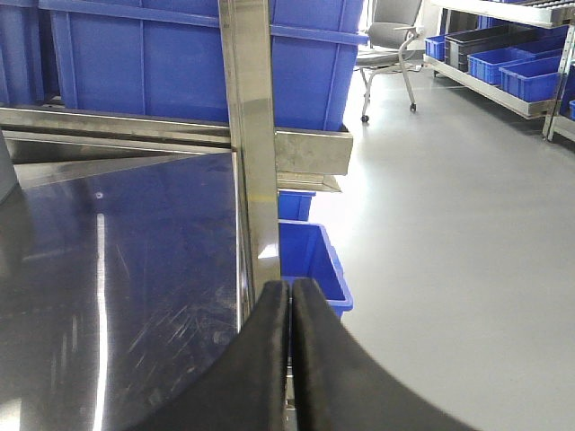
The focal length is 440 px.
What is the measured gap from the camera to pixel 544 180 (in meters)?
2.327

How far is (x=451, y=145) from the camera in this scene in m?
2.810

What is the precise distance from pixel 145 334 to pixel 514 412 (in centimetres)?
113.1

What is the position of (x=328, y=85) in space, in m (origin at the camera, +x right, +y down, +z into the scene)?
(0.072, -0.187, 0.713)

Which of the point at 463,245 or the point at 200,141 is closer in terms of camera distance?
the point at 200,141

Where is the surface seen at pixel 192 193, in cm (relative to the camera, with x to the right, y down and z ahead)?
(-10.8, -1.0, 52.8)

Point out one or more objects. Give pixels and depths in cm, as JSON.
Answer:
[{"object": "upright post", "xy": [252, 135], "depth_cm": 63.5}]

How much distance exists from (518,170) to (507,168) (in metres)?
0.059

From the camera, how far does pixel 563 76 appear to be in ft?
8.806

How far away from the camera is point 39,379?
29.1 centimetres

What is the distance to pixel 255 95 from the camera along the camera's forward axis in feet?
1.995

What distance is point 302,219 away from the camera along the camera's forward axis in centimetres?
140.4

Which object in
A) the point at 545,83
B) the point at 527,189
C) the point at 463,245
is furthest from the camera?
the point at 545,83

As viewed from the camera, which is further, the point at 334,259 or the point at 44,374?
the point at 334,259

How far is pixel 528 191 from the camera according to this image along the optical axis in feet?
7.276

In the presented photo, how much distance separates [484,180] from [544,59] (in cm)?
132.8

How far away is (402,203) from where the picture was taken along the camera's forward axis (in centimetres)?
213.9

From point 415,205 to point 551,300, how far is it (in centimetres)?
75.0
